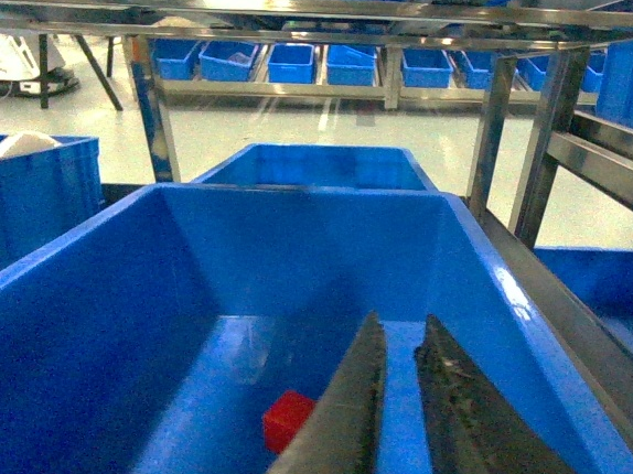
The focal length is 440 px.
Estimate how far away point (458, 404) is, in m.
0.074
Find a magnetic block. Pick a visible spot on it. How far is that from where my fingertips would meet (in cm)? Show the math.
Where the fingertips would meet: pixel (403, 328), depth: about 10.1 cm
Magnetic block: pixel (289, 419), depth: about 35.9 cm
Forward = object depth - fingertip depth = 35.9 - 10.1 = 25.8 cm
Right of the fingertips: about -7.0 cm
Down from the fingertips: about 13.3 cm
Distance = sqrt(forward^2 + right^2 + down^2) = sqrt(25.8^2 + (-7.0)^2 + 13.3^2) = 29.9 cm
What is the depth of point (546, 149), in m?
0.841
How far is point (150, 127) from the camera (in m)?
0.852
